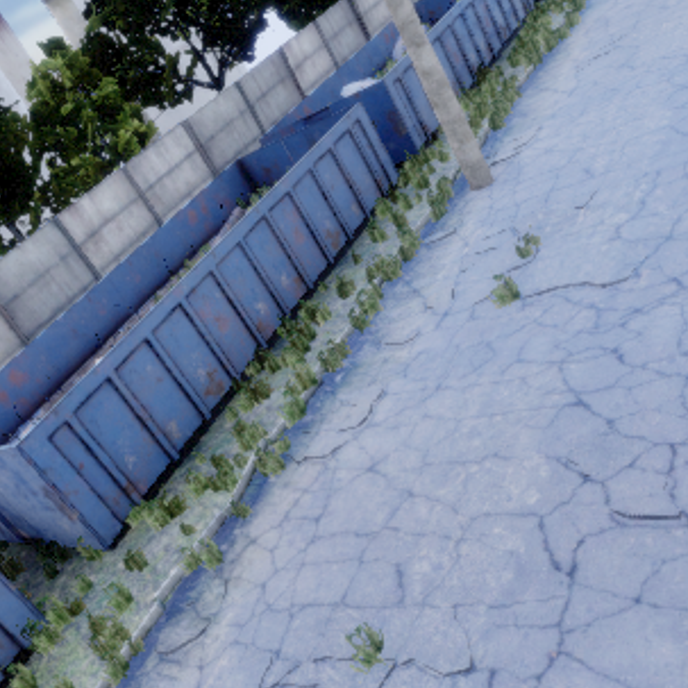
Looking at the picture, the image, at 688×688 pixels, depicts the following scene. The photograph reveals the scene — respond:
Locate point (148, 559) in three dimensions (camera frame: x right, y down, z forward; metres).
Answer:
(-2.82, 3.08, 10.10)

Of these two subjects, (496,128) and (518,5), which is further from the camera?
(518,5)

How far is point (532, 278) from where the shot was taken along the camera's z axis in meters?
11.2

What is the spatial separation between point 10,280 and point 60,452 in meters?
8.73

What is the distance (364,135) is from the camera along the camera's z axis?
17464mm

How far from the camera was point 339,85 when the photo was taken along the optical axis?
24.4 meters

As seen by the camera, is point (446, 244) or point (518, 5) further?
point (518, 5)

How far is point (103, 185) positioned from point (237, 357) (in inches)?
366

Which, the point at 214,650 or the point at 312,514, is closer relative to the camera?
the point at 214,650

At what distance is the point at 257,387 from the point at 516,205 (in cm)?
592

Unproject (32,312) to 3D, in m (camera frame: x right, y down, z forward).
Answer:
(-7.81, -0.80, 17.48)

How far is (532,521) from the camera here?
7.36m

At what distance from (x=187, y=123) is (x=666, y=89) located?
1357 centimetres

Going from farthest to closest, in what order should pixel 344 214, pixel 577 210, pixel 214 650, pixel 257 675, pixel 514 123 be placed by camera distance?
1. pixel 514 123
2. pixel 344 214
3. pixel 577 210
4. pixel 214 650
5. pixel 257 675

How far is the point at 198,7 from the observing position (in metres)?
28.0

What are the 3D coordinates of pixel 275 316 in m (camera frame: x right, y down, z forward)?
(-1.39, -0.53, 14.15)

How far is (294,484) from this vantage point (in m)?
9.89

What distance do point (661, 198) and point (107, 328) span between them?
11.2 metres

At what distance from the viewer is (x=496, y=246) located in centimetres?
1283

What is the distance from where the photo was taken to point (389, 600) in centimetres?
737

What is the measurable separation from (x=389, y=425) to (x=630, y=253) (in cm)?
416

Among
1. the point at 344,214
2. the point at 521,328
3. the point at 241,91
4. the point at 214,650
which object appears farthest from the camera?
the point at 241,91

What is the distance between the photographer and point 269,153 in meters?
19.5
